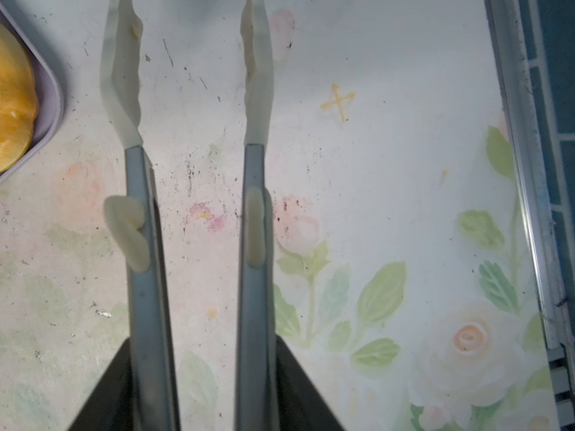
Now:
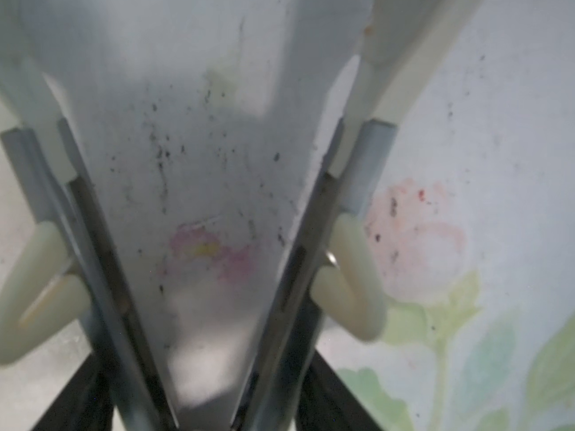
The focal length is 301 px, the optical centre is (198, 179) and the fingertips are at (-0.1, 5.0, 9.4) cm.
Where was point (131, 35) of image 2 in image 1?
[184, 129]
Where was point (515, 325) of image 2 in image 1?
[348, 273]
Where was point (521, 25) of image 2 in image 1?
[335, 138]
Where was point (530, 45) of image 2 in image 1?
[340, 145]
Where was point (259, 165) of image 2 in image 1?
[229, 181]
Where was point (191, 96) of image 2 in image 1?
[204, 152]
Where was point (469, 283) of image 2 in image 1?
[323, 247]
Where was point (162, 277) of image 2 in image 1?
[185, 224]
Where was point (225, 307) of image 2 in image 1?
[210, 242]
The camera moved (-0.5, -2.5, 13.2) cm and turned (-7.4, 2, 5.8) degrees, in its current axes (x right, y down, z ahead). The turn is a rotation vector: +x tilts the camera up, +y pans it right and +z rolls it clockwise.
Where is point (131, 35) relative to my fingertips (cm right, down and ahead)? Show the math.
In image 1: (184, 129)
Lens distortion: small
Without the rotation = (184, 129) rotated by (7.4, -2, -5.8) degrees = (166, 90)
Shift in y = 90 - 35 = 55 px
Pixels from centre = 90 - 179 = -89 px
Depth = (focal length * move down - pixels from centre * move ahead) / shift = (301 * (-2.5) - (-89) * 13.2) / 55 = (-752.5 - (-1174.8)) / 55 = 422.3 / 55 = 7.7 cm
Right of the camera ≈ -1.7 cm
Down from the camera ≈ -3.4 cm
Offset = (right, down, depth) - fingertips = (-1.7, -3.4, 7.7) - (-0.1, 5.0, 9.4) = (-1.6, -8.4, -1.7) cm
Is that point where the fingertips would close? no
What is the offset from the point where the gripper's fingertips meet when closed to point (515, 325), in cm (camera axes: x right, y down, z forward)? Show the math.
In image 1: (348, 273)
Lens distortion: small
Without the rotation = (348, 273) rotated by (7.4, -2, -5.8) degrees = (338, 216)
Shift in x = 338 - 515 = -177 px
Pixels from centre = 338 - 198 = 140 px
Depth = (focal length * move right - pixels from centre * move ahead) / shift = (301 * (-0.5) - 140 * 13.2) / (-177) = (-150.5 - 1848) / (-177) = -1998.5 / (-177) = 11.3 cm
Right of the camera ≈ 12.0 cm
Down from the camera ≈ 5.1 cm
Offset = (right, down, depth) - fingertips = (12.0, 5.1, 11.3) - (-0.1, 5.0, 9.4) = (12.1, 0.1, 1.9) cm
Is that point where the fingertips would close? no
